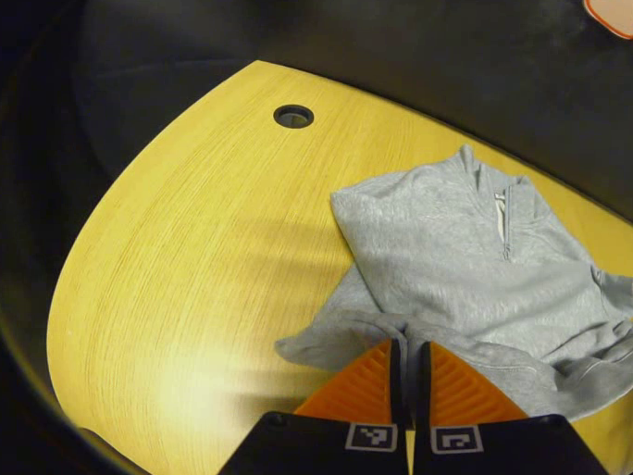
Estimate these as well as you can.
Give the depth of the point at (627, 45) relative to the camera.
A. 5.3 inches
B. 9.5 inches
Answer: A. 5.3 inches
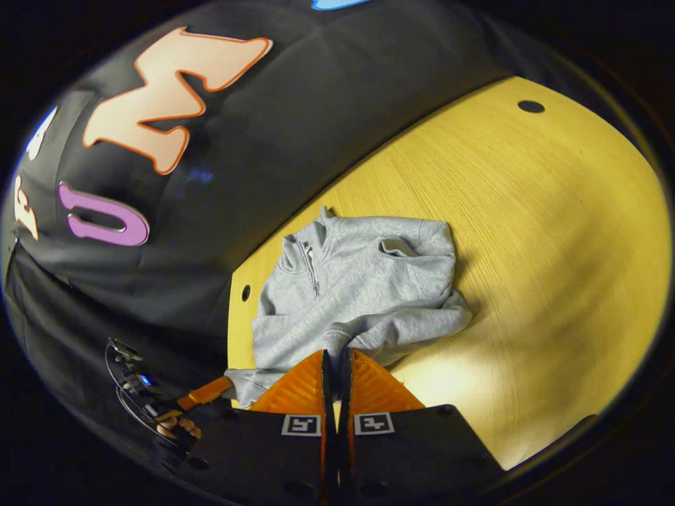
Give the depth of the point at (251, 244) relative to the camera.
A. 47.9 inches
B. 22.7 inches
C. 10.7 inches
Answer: B. 22.7 inches
